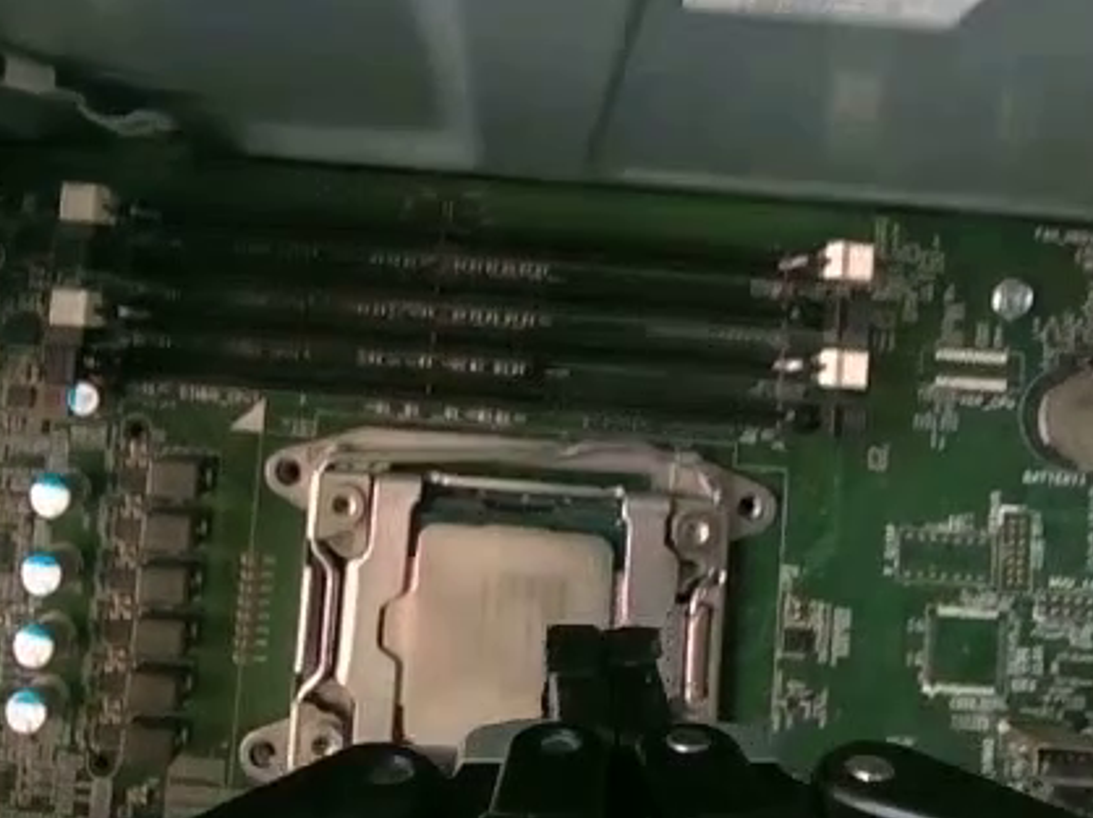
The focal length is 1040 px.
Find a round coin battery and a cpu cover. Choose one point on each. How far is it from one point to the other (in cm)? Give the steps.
Round coin battery: pixel (1083, 411), depth ≈ 20.7 cm
Cpu cover: pixel (519, 484), depth ≈ 20.4 cm
Gap in the image plane ≈ 11.4 cm
Depth gap = 20.7 − 20.4 = 0.3 cm
Straight-line distance = √(gap in the image plane² + depth gap²) = √(11.4² + 0.3²) = 11.4 cm
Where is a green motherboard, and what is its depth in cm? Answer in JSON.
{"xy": [960, 581], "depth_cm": 21.0}
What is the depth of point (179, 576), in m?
0.201
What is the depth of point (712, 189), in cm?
21.2
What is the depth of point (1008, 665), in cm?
20.8
